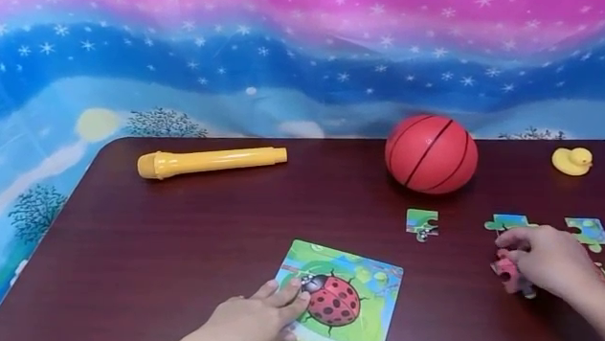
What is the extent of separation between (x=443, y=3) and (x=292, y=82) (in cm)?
25.8

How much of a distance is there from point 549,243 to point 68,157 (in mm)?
683

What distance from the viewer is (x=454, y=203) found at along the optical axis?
0.656 m

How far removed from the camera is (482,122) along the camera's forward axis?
710 mm

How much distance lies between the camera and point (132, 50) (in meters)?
0.633

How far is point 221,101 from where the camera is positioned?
0.710 metres

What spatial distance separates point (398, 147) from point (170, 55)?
0.348 metres

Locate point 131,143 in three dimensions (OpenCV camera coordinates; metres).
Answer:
(-0.310, -0.055, 0.812)

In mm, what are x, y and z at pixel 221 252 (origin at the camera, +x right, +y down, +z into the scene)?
(-108, 121, 616)

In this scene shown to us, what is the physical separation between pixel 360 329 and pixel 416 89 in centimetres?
36.4

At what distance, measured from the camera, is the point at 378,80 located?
635 mm

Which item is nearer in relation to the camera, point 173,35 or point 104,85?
point 173,35

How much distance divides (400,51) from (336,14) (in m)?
0.109

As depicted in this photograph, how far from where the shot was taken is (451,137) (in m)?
0.592

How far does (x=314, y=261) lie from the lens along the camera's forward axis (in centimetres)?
59.6

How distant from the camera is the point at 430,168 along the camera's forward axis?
587 millimetres

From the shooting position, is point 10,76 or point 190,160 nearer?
point 10,76

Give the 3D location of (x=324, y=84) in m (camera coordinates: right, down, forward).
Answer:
(0.033, -0.140, 0.641)

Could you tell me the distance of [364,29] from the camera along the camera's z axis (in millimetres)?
556

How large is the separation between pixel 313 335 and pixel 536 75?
1.542ft
